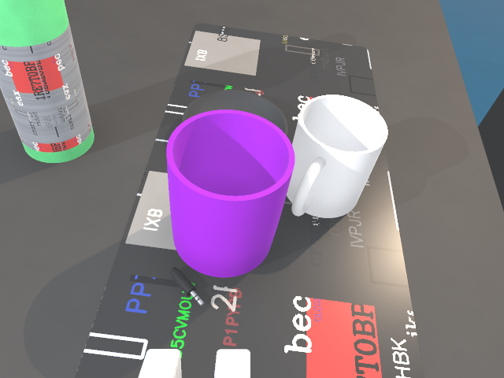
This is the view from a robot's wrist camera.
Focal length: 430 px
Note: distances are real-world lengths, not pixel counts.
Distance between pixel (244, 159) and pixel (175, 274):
4 inches
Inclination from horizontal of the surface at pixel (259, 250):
88 deg
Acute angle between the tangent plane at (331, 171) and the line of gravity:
0 deg
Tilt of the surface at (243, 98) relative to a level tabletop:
50 deg
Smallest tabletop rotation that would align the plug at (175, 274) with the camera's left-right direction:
48 deg
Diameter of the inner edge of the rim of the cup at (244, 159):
3 inches
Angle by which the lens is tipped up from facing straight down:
41 deg
